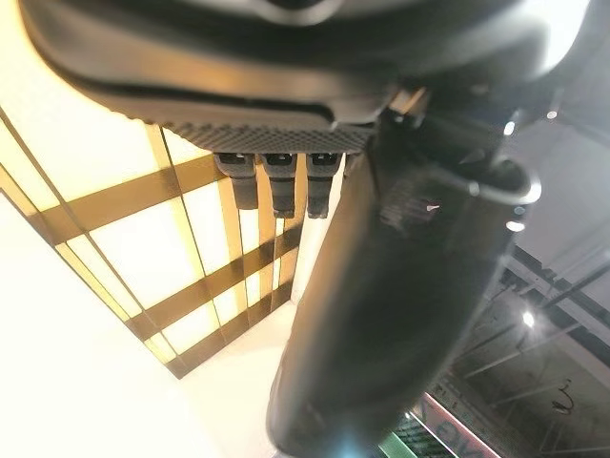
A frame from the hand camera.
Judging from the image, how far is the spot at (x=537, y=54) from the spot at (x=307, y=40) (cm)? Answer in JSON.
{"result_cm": 3.6}

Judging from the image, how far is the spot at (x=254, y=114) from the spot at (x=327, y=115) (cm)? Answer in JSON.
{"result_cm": 1.6}

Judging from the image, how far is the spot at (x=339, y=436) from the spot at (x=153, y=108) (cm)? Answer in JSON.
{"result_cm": 9.0}

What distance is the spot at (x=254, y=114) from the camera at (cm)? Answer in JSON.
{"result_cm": 6.3}

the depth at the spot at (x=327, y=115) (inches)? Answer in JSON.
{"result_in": 2.5}

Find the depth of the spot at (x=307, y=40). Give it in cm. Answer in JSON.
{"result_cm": 5.0}

